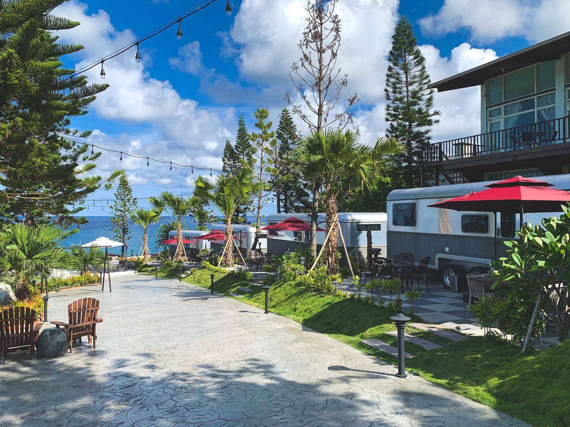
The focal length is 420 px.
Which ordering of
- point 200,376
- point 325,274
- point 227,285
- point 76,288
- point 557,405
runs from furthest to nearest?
1. point 76,288
2. point 227,285
3. point 325,274
4. point 200,376
5. point 557,405

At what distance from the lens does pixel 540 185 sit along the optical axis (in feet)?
27.8

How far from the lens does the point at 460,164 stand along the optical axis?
18.4 meters

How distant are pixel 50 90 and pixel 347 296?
8.51m

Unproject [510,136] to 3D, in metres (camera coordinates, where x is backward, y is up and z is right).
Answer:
(-16.83, 3.12, 9.10)

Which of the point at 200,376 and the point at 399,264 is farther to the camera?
the point at 399,264

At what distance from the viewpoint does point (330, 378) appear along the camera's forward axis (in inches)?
242

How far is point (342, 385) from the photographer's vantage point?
19.1ft

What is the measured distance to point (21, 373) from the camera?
7.00m

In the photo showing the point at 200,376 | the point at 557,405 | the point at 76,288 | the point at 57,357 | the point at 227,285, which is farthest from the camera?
the point at 76,288

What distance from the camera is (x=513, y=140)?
16438 millimetres

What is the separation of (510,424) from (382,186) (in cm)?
2352

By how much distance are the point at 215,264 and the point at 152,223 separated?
49.0ft

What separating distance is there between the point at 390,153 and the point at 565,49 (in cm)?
968

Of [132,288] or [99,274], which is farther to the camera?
[99,274]

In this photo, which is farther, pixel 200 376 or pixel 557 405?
pixel 200 376

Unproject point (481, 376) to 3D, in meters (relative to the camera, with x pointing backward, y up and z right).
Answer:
(-5.71, -2.23, 2.68)

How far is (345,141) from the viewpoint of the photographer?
12.0 metres

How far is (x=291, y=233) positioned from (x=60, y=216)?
10900 mm

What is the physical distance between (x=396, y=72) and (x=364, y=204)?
908 cm

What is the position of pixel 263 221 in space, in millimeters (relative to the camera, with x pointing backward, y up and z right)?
(-24312, -450, -1257)

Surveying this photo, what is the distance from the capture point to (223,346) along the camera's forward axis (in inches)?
323

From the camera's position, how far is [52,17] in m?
9.25
